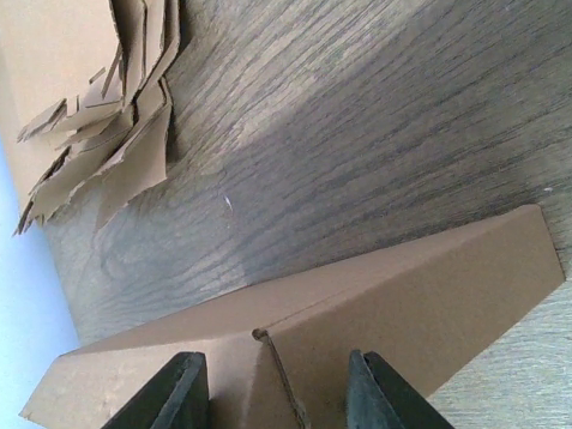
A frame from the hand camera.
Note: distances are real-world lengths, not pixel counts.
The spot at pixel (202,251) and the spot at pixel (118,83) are 0.15 m apart.
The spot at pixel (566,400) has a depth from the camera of 0.18 m.
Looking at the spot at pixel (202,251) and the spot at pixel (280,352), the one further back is the spot at pixel (202,251).
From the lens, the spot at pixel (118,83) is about 0.36 m away.
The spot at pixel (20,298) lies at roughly 0.72 m from the camera.
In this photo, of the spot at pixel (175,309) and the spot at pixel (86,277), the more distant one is the spot at pixel (86,277).
